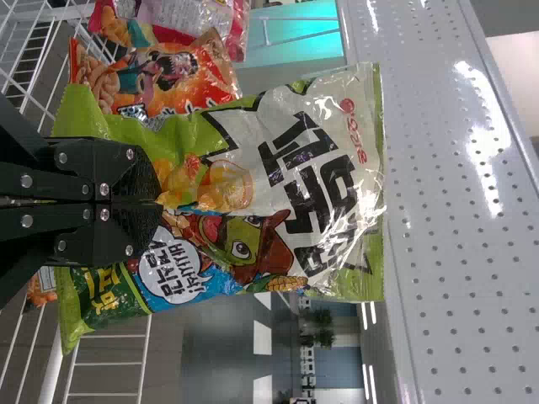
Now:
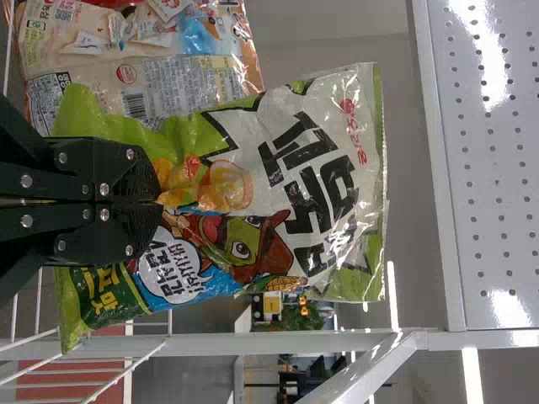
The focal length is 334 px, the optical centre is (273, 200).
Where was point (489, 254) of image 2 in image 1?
[449, 390]
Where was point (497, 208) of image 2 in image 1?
[452, 339]
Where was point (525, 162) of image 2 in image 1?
[475, 293]
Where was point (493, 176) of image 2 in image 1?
[446, 306]
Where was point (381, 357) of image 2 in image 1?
out of view
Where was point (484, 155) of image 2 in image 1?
[435, 286]
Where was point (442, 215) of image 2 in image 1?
[398, 346]
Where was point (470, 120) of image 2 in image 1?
[419, 253]
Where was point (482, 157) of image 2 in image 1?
[433, 288]
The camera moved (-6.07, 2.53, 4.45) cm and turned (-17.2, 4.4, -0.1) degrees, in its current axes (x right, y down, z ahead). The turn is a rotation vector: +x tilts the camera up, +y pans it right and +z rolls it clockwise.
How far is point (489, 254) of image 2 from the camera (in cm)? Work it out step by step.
Same point in image 1: (449, 390)
Lens distortion: small
Without the rotation = (449, 390) rotated by (17.2, -4.4, 0.1) degrees = (400, 270)
Parallax in x = 400 - 489 = -89 px
Pixels from centre = 400 - 273 = 127 px
Depth = (focal length × move right - pixels from centre × move ahead) / parallax = (334 × (-6.07) - 127 × 4.45) / (-89) = (-2027.38 - 565.15) / (-89) = -2592.53 / (-89) = 29.1 cm
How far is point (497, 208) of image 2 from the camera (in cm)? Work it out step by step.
Same point in image 1: (452, 339)
Lens distortion: small
Without the rotation = (452, 339) rotated by (17.2, -4.4, 0.1) degrees = (409, 229)
Parallax in x = 409 - 497 = -88 px
Pixels from centre = 409 - 273 = 136 px
Depth = (focal length × move right - pixels from centre × move ahead) / parallax = (334 × (-6.07) - 136 × 4.45) / (-88) = (-2027.38 - 605.2) / (-88) = -2632.58 / (-88) = 29.9 cm
